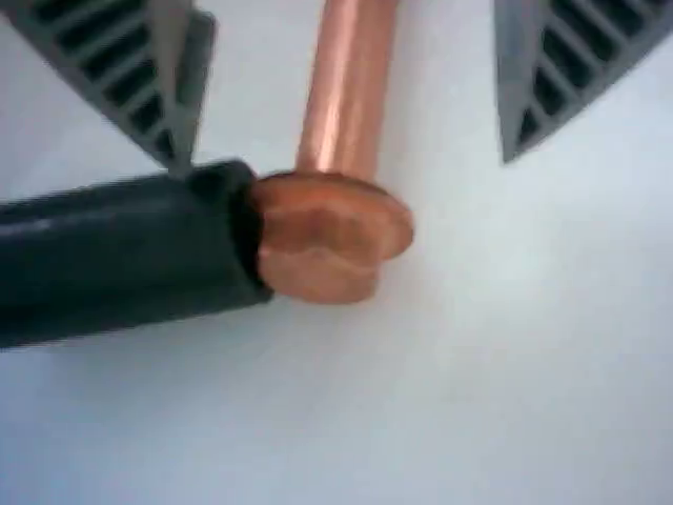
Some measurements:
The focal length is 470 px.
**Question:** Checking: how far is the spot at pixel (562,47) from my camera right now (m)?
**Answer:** about 0.078 meters

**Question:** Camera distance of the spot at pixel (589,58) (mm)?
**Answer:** about 77 millimeters

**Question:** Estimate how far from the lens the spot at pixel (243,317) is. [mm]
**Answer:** about 159 millimeters

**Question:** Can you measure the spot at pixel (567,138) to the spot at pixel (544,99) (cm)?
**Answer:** about 6.0 centimeters

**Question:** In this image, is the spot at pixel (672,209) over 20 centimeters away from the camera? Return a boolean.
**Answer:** false

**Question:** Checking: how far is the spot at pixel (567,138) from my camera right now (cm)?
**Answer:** about 13.7 centimeters

